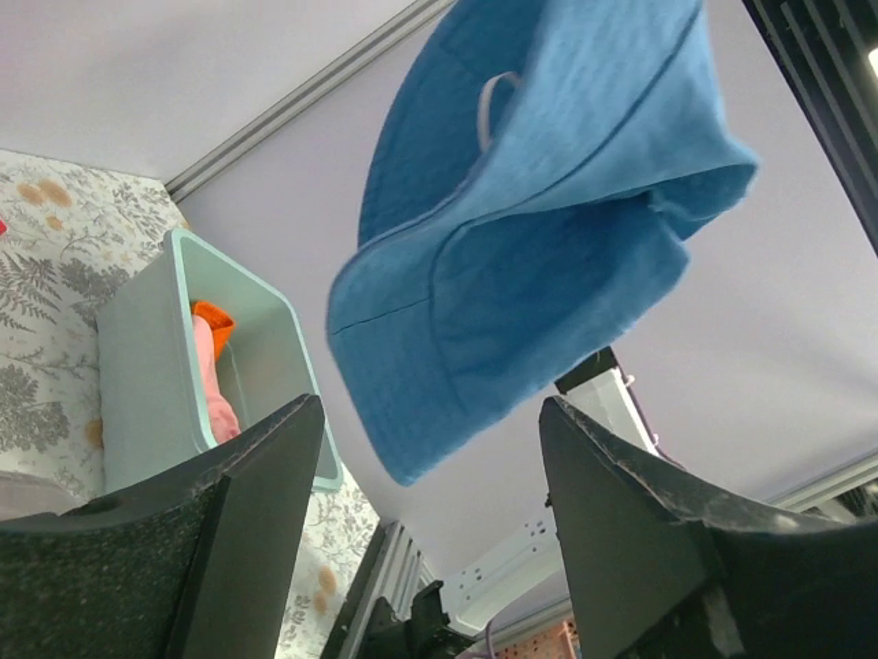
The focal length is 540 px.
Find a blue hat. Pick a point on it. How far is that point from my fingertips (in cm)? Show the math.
Where the fingertips would meet: pixel (429, 403), depth ~ 14.9 cm
Blue hat: pixel (556, 150), depth ~ 18.3 cm
Ahead = object depth - fingertip depth = 18.3 - 14.9 = 3.4 cm
Right of the fingertips ~ 4.3 cm
Down from the fingertips ~ -8.2 cm
Distance = sqrt(ahead**2 + right**2 + down**2) = sqrt(3.4**2 + 4.3**2 + (-8.2)**2) = 9.9 cm
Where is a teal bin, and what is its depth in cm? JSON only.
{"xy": [154, 401], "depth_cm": 48.9}
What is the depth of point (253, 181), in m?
0.950
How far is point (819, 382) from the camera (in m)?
0.903
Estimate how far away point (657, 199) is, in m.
0.234
